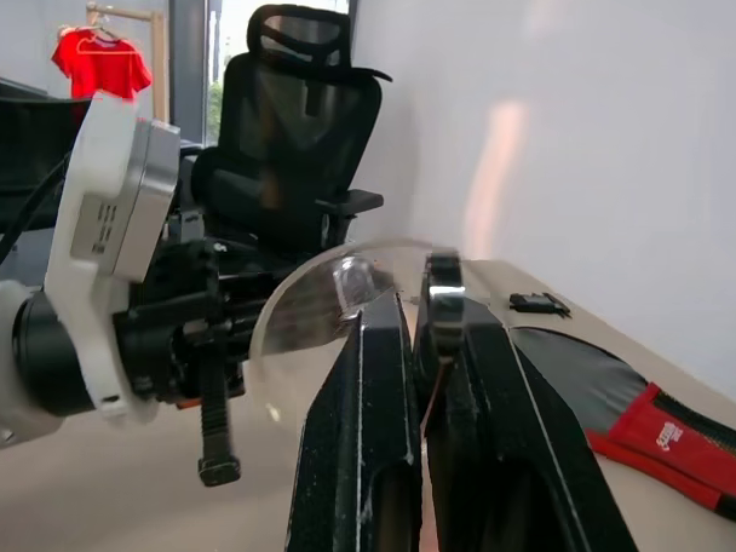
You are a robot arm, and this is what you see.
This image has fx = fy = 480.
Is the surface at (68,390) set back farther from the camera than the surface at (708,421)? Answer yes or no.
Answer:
No
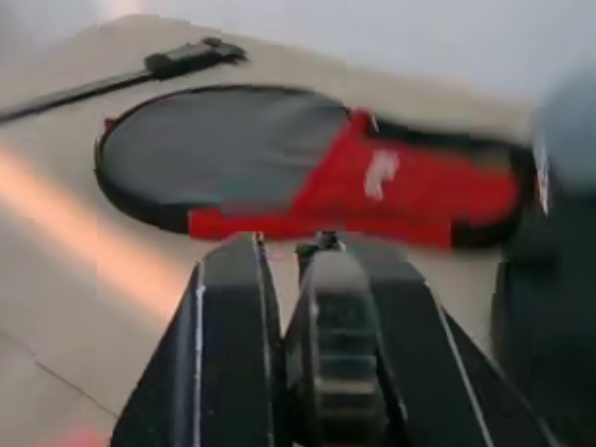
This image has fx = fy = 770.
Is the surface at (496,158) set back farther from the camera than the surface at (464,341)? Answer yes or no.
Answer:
Yes
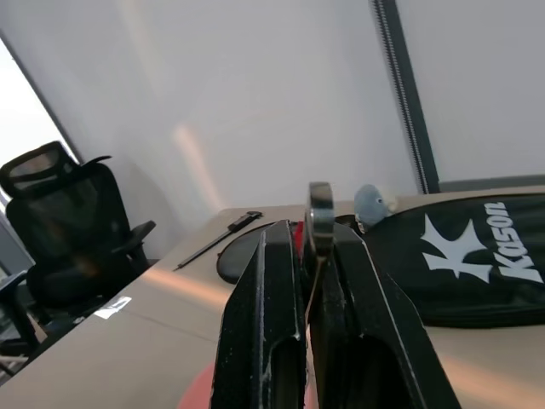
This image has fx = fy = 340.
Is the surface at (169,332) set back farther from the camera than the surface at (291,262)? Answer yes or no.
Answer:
Yes
